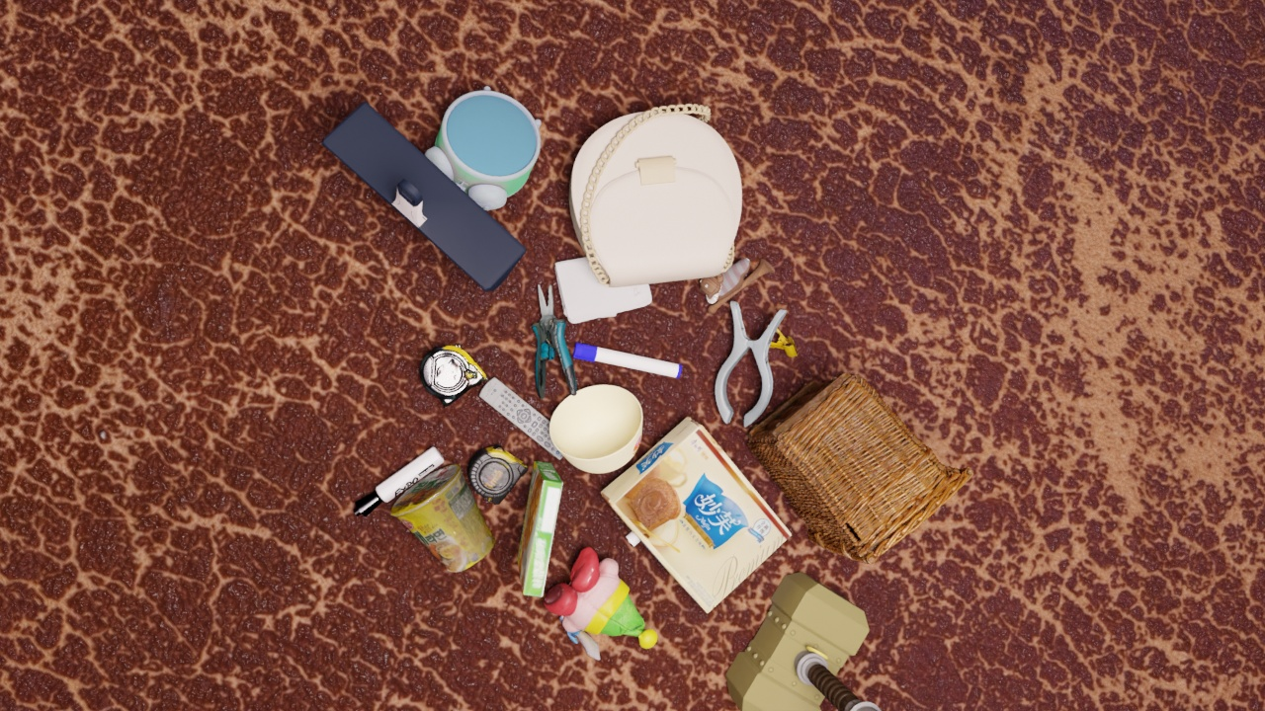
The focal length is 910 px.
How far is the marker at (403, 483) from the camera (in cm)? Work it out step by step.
Opposite edges: (354, 514), (440, 452)
Physical span across the view ≈ 13.2 cm
Apparent span = √((440 - 354)² + (514 - 452)²) = 106 px
Distance = focal length × physical span / apparent span = 910 × 13.2 / 106 = 113.3 cm
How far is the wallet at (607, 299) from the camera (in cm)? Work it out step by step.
Opposite edges: (559, 292), (651, 292)
Physical span across the view ≈ 12.0 cm
Apparent span = 651 - 559 = 92 px
Distance = focal length × physical span / apparent span = 910 × 12.0 / 92 = 118.7 cm
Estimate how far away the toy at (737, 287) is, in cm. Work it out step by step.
Opposite edges: (707, 311), (772, 266)
Physical span across the view ≈ 10.4 cm
Apparent span = √((772 - 707)² + (311 - 266)²) = 79 px
Distance = focal length × physical span / apparent span = 910 × 10.4 / 79 = 119.8 cm
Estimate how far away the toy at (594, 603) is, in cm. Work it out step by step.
Opposite edges: (578, 554), (652, 648)
Physical span across the view ≈ 15.3 cm
Apparent span = √((652 - 578)² + (648 - 554)²) = 120 px
Distance = focal length × physical span / apparent span = 910 × 15.3 / 120 = 116.0 cm
